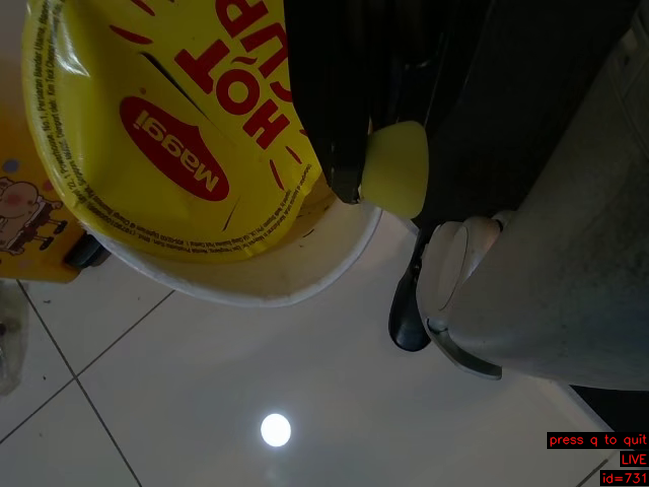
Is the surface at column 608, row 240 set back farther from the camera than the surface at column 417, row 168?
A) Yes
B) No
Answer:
A)
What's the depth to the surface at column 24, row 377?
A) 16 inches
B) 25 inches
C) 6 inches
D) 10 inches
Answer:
B)
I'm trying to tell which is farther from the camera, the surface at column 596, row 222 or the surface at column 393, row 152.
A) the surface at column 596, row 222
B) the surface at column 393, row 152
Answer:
A)
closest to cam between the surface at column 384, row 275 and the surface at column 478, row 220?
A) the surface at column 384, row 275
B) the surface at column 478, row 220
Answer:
B)
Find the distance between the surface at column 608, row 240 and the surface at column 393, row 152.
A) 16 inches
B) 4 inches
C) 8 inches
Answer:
B)
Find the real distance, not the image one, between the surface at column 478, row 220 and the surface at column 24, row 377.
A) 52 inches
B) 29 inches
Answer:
B)
